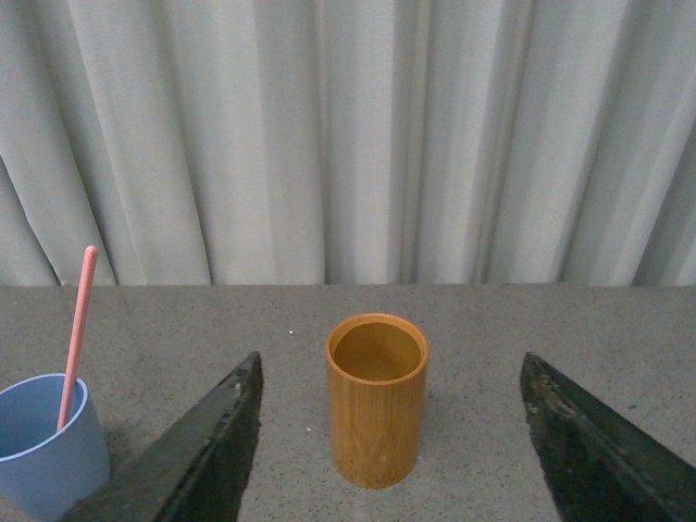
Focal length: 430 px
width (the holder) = 7.4 cm.
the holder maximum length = 14.8 cm.
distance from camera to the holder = 30.9 cm.
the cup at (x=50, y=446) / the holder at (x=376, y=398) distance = 22.5 cm.
